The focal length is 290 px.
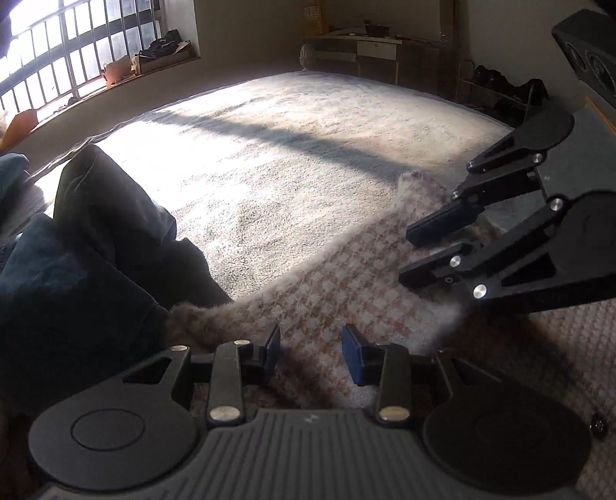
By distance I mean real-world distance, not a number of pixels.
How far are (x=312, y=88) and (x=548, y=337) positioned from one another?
0.895 meters

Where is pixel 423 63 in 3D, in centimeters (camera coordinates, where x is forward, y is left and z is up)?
(133.0, -67.4, 119.5)

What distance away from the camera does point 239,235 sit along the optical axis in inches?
12.07

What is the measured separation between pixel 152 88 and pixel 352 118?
1476 millimetres

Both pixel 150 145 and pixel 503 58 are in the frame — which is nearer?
pixel 150 145

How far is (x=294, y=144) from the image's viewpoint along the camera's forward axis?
1.513 feet

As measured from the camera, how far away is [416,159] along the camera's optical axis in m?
0.415

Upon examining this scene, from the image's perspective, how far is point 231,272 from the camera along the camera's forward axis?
0.883ft

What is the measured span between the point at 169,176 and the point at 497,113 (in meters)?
1.605

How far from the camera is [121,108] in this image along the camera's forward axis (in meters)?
1.248

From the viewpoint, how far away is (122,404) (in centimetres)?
5.5

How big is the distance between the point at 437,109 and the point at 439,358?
30.60 inches

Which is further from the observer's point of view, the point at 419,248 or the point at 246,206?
the point at 246,206

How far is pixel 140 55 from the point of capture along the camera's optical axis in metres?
1.225

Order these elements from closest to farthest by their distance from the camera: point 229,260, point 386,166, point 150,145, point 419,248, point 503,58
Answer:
point 419,248 < point 229,260 < point 386,166 < point 150,145 < point 503,58

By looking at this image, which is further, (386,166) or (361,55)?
(361,55)

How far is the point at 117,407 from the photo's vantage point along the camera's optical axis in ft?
0.174

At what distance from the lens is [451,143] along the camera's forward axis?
46.9cm

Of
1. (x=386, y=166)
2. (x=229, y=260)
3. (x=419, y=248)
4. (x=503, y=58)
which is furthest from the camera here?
(x=503, y=58)

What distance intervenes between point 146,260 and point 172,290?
0.035m

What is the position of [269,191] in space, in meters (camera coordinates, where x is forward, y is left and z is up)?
(0.365, 0.054, 0.092)

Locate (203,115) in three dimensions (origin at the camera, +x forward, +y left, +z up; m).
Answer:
(0.654, 0.285, 0.388)

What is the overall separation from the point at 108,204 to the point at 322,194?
24.7 centimetres
